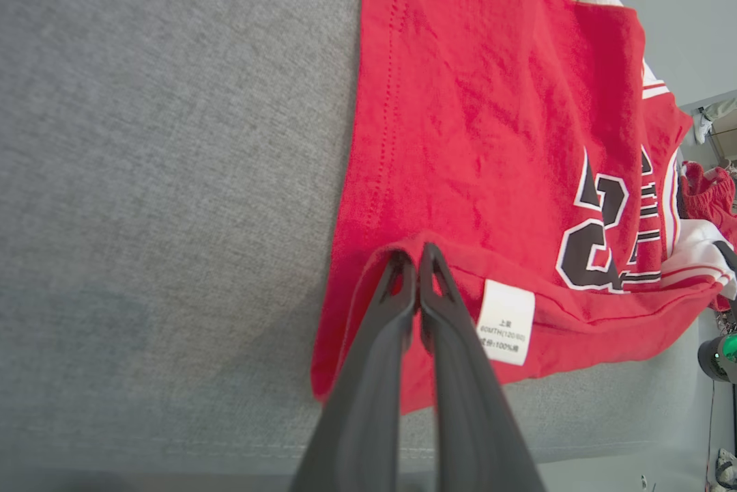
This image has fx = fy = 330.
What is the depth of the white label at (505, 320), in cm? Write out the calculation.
Actual size ≈ 3.2 cm
Edges: (498, 361), (512, 286)
Size in pixels = √((512 - 498)² + (361 - 286)²) = 76 px
Depth = focal length · actual size / size in pixels = 330 · 3.2 / 76 = 13.9 cm
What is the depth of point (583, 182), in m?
0.18
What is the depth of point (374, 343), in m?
0.07
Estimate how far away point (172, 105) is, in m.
0.09
